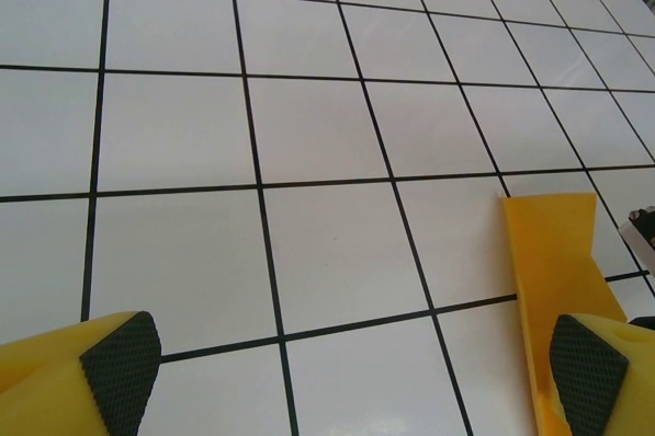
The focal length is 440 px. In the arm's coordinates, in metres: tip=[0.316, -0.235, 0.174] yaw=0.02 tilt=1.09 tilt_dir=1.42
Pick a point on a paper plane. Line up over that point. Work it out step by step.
Paper plane: pixel (554, 272)
Spot straight below the gripper: (254, 411)
Gap right in the image: about 0.203 m
Gap up in the image: about 0.095 m
Image right, in the arm's axes = (cos(yaw), sin(yaw)) = (cos(0.02), sin(0.02)) = (1.000, 0.020)
Image up, in the arm's axes = (-sin(yaw), cos(yaw)) = (-0.020, 1.000)
Move = gap right * image right + gap up * image up = 0.203 * (1.000, 0.020) + 0.095 * (-0.020, 1.000) = (0.201, 0.099) m
Goal = tip + move = (0.316, -0.235) + (0.201, 0.099) = (0.517, -0.136) m
Length of the move = sqrt(0.201^2 + 0.099^2) = 0.224 m
Lined up before moving (within 0.02 m)? 0.224 >= 0.02, so no
